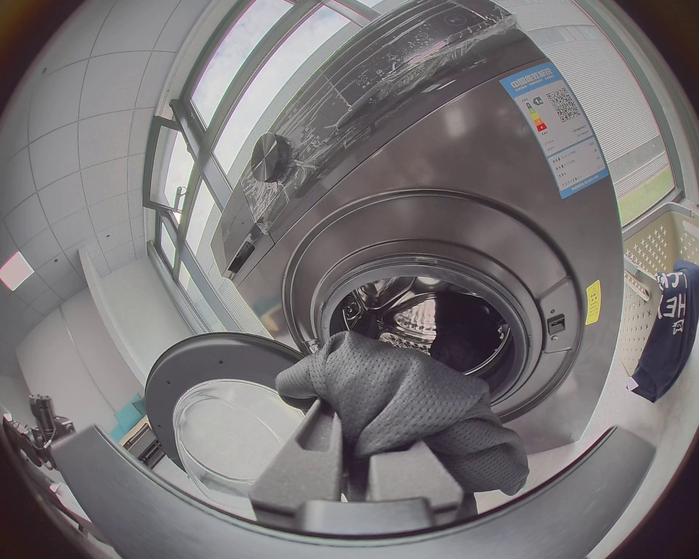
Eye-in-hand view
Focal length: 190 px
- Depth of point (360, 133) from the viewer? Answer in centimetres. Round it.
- I'd say 14 cm.
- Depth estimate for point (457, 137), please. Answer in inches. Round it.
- Roughly 5 in.
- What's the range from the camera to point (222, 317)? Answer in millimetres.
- About 2197 mm.
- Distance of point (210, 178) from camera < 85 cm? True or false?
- false
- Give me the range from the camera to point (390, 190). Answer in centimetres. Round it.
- About 16 cm.
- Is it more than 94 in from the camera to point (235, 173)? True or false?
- false
